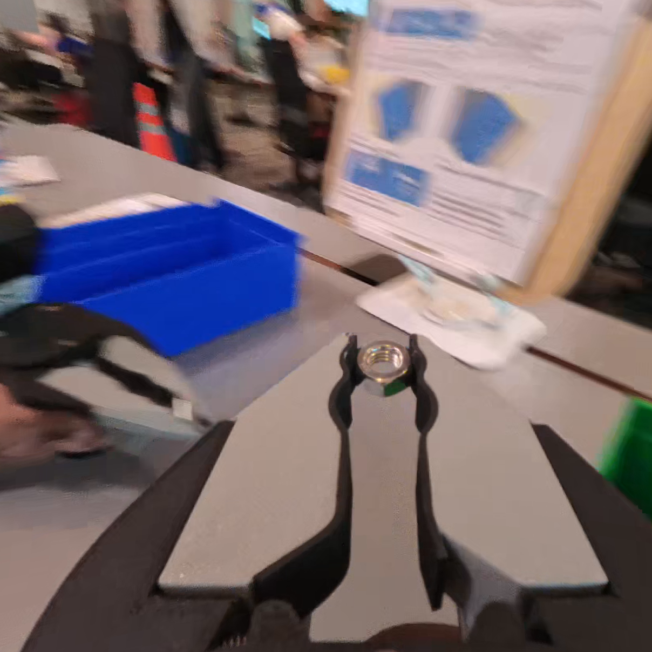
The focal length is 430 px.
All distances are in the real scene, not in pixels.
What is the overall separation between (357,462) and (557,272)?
25.5 cm

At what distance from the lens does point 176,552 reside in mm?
67

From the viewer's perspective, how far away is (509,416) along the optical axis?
90 millimetres

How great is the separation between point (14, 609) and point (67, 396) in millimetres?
148

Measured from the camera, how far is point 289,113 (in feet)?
10.16

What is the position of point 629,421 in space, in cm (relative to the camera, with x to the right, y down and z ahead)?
(23.4, 7.3, 29.9)

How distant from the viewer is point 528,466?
0.08 m

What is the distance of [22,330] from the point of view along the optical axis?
1.105 ft

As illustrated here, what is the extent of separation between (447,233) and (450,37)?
0.601ft

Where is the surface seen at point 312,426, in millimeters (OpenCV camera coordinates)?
(-2, 22, 93)

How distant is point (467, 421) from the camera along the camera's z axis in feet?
0.29

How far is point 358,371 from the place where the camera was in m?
0.13

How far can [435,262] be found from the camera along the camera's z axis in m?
0.46

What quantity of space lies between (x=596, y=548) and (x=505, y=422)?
32 mm

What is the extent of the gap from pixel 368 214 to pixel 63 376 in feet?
1.20

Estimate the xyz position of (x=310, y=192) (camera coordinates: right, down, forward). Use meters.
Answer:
(-0.078, -1.015, 3.631)

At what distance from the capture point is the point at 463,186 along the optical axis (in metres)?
0.45
